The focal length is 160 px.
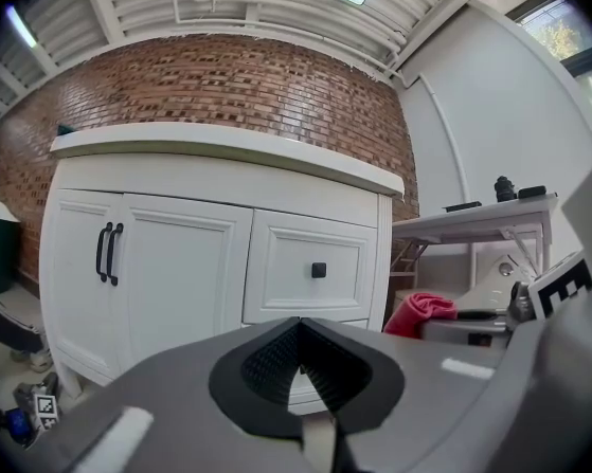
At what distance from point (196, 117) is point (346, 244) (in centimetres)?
104.2

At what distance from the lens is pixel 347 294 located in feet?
1.113

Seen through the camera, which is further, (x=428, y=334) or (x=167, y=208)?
(x=167, y=208)

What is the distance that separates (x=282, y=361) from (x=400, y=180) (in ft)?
1.532

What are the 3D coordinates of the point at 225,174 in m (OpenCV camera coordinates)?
(-0.140, -0.124, 0.290)

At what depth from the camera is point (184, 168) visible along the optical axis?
10.60 inches

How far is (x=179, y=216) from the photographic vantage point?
0.262 meters

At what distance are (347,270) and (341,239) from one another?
2.79 inches

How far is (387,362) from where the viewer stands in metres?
0.051

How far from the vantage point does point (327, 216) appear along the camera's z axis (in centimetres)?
33.7

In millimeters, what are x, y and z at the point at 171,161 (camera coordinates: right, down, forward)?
(-256, -156, 262)

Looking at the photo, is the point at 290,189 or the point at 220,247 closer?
the point at 220,247

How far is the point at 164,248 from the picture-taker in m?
0.252

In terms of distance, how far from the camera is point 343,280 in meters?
0.339

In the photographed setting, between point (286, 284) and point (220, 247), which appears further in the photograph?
point (286, 284)

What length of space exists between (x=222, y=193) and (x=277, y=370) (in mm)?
296

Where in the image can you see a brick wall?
[218,85]

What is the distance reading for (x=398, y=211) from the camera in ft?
3.336
